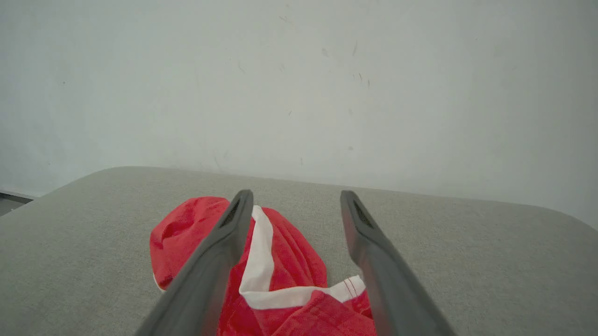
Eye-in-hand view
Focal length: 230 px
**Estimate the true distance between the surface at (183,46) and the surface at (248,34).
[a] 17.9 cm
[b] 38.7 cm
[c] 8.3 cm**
[a]

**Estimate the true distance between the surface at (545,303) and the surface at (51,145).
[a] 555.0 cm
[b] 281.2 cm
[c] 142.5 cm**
[c]

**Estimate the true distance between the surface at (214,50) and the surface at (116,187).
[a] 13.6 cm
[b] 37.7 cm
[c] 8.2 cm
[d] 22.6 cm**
[b]

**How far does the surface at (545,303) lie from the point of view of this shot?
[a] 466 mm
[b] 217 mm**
[b]

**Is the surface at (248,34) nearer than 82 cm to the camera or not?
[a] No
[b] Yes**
[b]

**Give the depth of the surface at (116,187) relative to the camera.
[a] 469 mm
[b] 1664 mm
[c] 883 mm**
[a]

